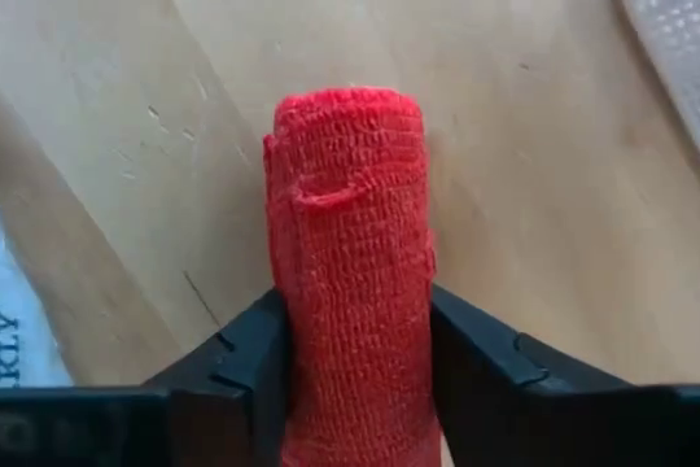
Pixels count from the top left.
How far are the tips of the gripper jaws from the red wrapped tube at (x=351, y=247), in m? Approximately 0.032 m.
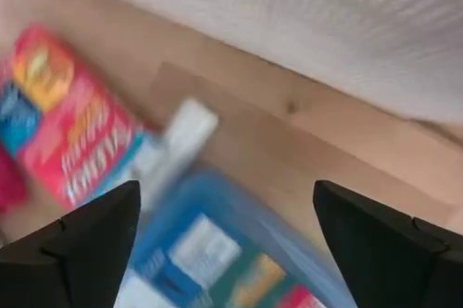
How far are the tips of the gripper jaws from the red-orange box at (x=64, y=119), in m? Approximately 0.139 m.
